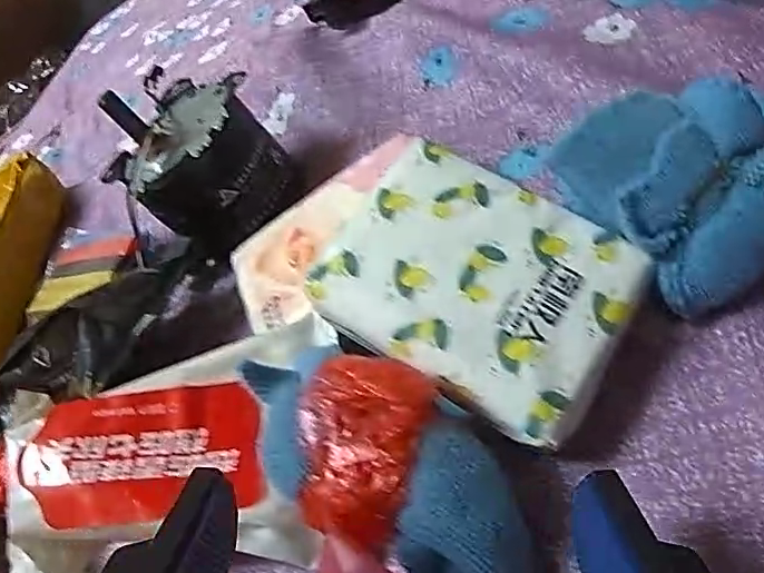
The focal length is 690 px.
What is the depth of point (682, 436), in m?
0.144
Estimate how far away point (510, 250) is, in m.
0.160
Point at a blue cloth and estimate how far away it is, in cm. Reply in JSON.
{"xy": [702, 201], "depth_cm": 14.4}
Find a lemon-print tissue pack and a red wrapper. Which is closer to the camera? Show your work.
Lemon-print tissue pack: pixel (479, 290), depth ~ 15.8 cm
Red wrapper: pixel (401, 480), depth ~ 13.5 cm
Comparison: 13.5 < 15.8
Closer: red wrapper
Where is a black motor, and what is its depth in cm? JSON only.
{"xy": [212, 174], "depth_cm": 24.9}
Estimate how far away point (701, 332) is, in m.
0.156
